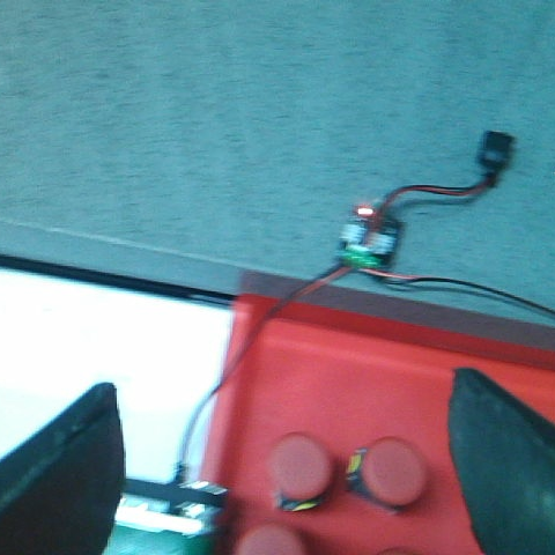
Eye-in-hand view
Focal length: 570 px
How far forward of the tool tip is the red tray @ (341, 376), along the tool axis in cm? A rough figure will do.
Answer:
28
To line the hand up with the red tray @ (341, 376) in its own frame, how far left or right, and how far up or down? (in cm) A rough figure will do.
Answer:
right by 4; down by 16
